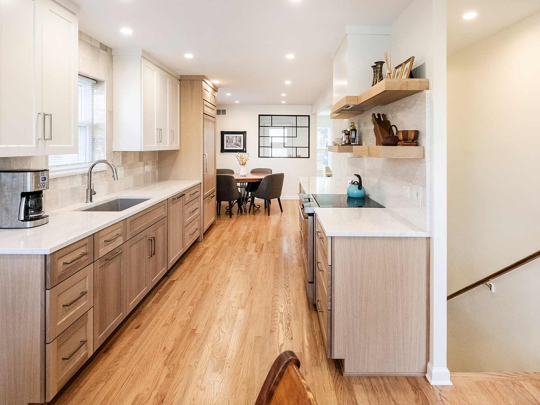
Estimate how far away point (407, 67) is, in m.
2.463
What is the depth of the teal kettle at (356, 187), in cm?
372.5
